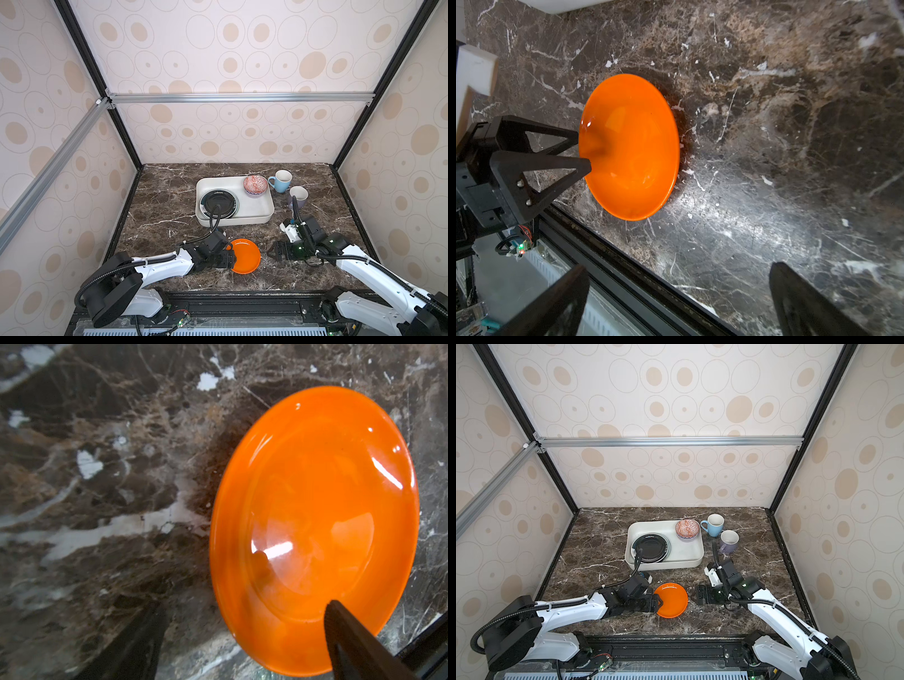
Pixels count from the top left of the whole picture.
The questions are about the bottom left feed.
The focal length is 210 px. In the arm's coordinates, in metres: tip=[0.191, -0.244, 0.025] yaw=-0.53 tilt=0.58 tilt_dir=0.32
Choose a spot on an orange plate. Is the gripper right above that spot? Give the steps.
Orange plate: at (314, 517)
Going straight down, the gripper lands at: (238, 612)
Gap right in the image ≈ 0.054 m
Gap up in the image ≈ 0.038 m
Image right, in the arm's axes = (cos(yaw), sin(yaw)) = (cos(-0.53), sin(-0.53)) = (0.863, -0.506)
Image up, in the arm's axes = (-sin(yaw), cos(yaw)) = (0.506, 0.863)
Move = gap right · image right + gap up · image up = 0.054 · (0.863, -0.506) + 0.038 · (0.506, 0.863) = (0.066, 0.005) m
New position = tip + move = (0.191, -0.244) + (0.066, 0.005) = (0.257, -0.239) m
Distance to move = √(0.066² + 0.005²) = 0.066 m
Lined up (within 0.02 m)? 0.066 ≥ 0.02, so no
